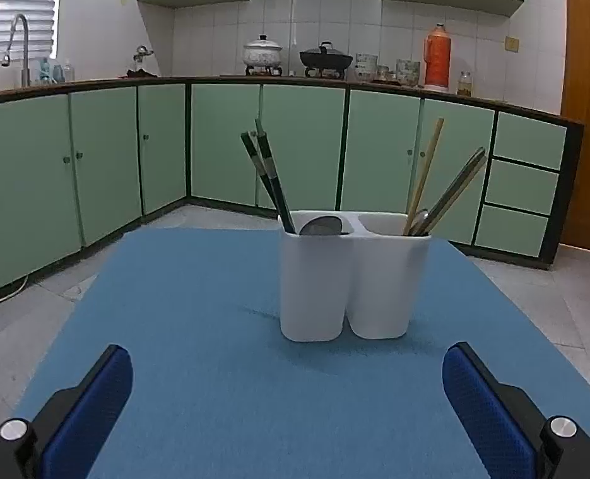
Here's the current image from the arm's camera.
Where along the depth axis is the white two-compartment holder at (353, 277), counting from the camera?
Approximately 0.37 metres.
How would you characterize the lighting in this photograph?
The scene is lit by soft, fairly even indoor light.
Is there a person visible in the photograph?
No, there is not.
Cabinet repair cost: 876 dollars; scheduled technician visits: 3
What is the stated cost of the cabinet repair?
The stated cost of the cabinet repair is 876 dollars.
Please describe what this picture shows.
The picture shows a white two-compartment holder containing utensils on a blue surface between two gripper fingers, with green kitchen cabinets and a countertop in the background.
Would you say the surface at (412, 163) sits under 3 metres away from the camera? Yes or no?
Yes.
